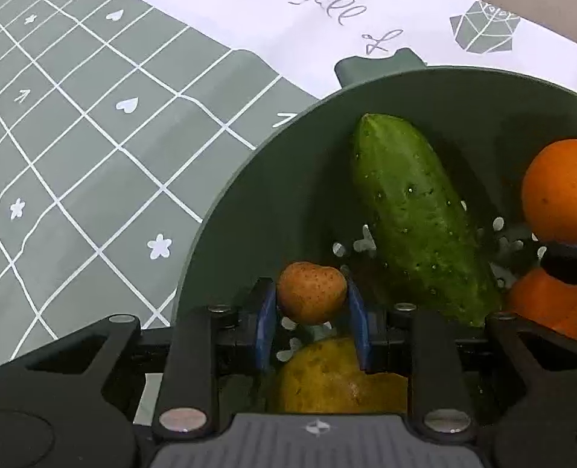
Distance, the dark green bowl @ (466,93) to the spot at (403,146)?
3.6 centimeters
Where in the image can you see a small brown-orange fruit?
(312,292)
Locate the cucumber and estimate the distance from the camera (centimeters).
(420,217), 15.0 centimeters
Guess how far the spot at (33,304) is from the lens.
21.9 centimeters
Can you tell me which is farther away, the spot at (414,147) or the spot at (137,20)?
The spot at (137,20)
